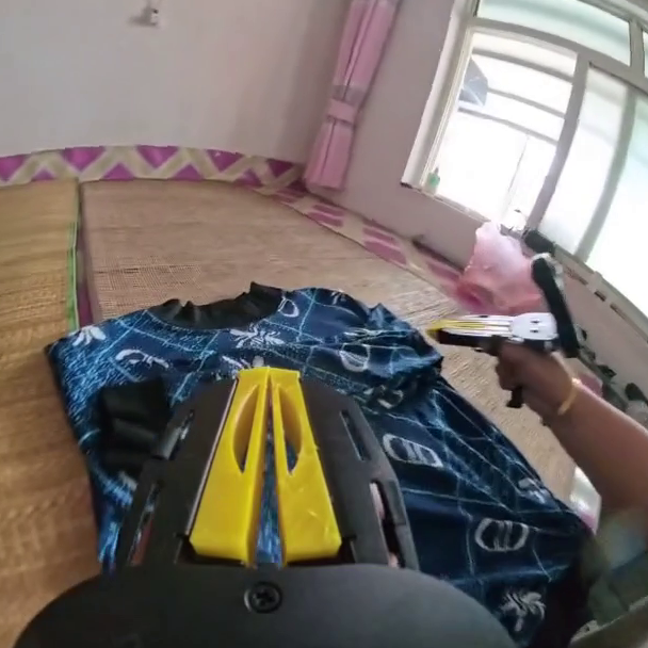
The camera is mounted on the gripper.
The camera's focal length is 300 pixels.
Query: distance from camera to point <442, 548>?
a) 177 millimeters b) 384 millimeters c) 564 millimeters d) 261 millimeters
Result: d
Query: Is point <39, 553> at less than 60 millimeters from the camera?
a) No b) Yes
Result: a
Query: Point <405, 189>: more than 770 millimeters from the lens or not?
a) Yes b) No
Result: a
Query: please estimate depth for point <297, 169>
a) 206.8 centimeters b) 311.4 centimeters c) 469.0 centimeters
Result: a
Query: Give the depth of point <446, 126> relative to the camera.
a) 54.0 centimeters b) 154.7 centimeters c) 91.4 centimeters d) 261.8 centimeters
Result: b
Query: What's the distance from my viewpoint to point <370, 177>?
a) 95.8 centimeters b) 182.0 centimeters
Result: b
